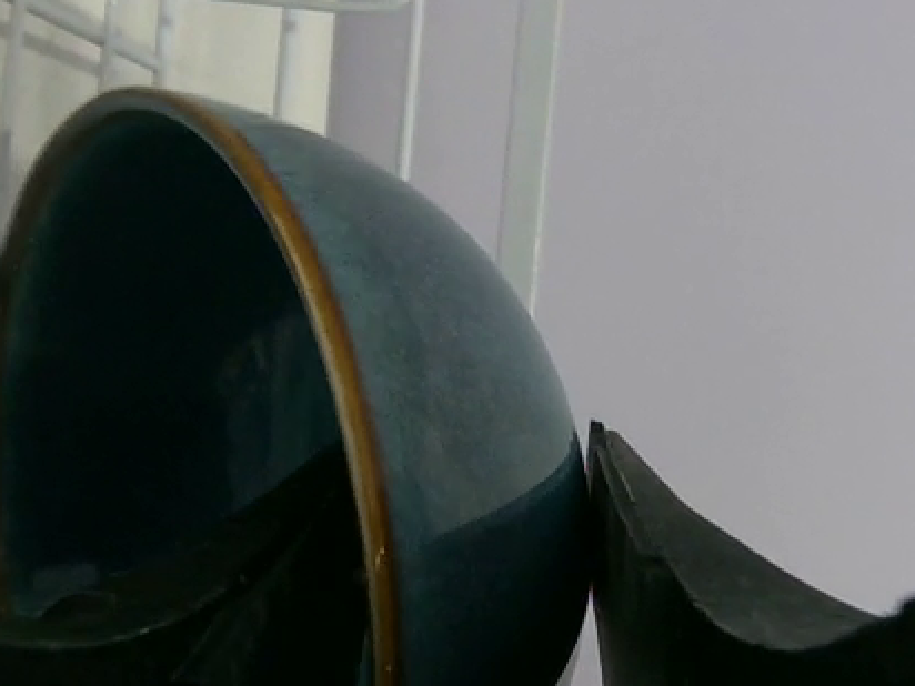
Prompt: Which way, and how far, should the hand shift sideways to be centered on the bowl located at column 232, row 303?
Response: Roughly 5.3cm left.

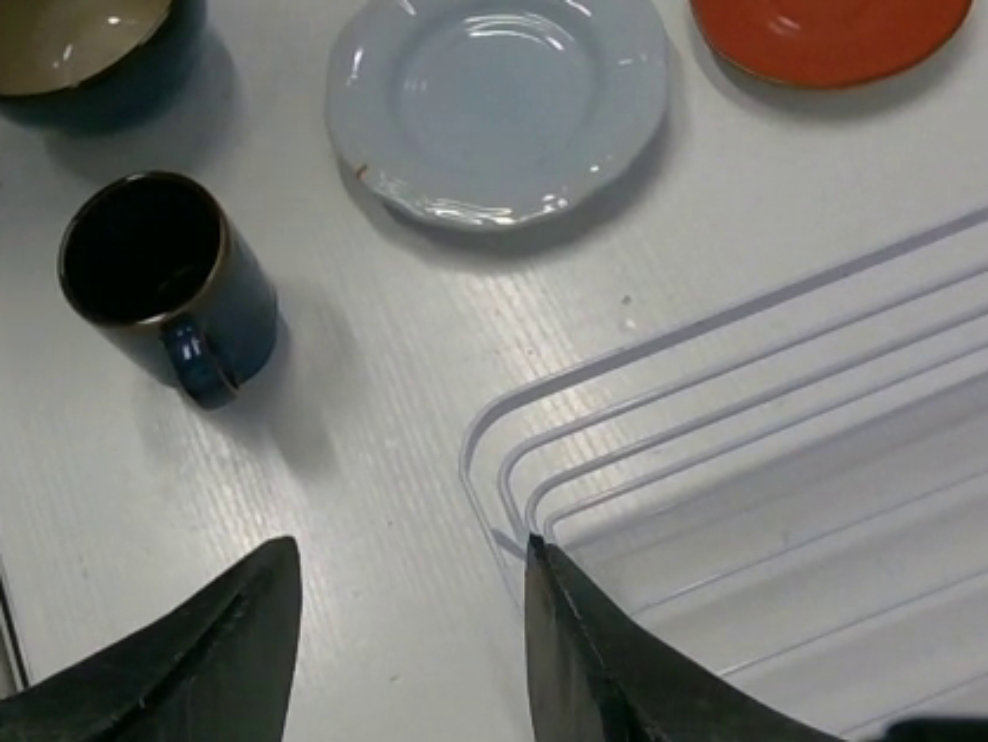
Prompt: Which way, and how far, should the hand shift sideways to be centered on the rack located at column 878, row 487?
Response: Roughly 16.7cm right.

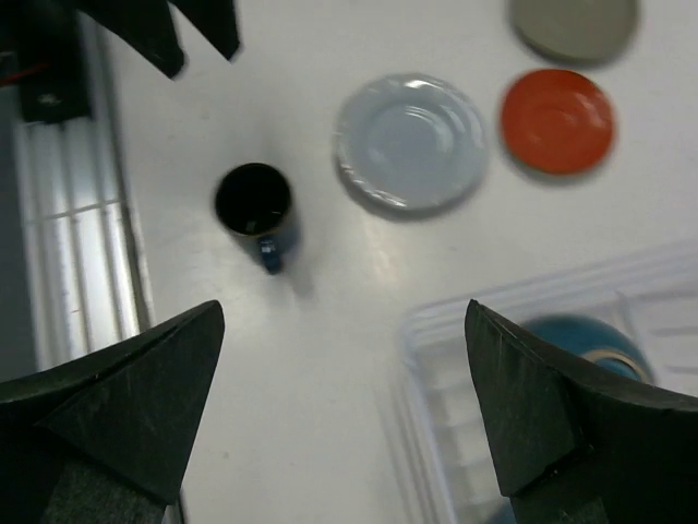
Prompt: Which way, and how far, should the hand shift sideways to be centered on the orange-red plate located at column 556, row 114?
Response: Roughly 20.7cm right.

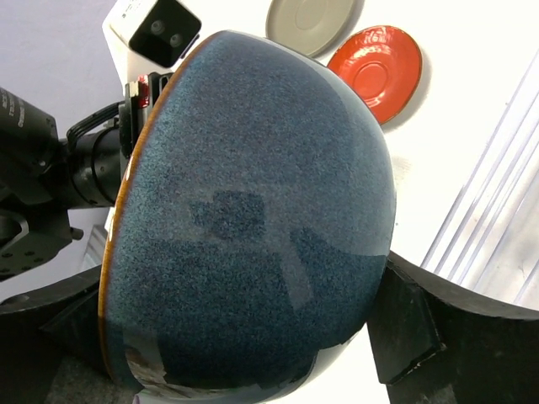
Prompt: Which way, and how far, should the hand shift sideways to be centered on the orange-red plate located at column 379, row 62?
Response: Roughly 12.0cm right.

